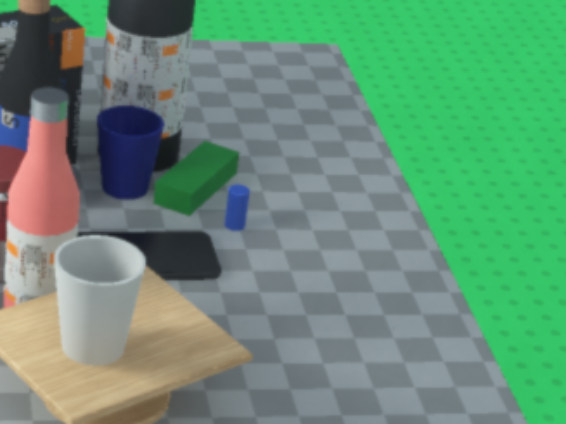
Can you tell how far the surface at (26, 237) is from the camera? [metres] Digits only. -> 1.36
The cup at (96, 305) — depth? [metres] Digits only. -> 1.26
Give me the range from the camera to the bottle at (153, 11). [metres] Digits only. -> 1.60
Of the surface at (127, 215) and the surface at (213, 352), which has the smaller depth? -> surface at (213, 352)
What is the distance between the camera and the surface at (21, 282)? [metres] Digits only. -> 1.38
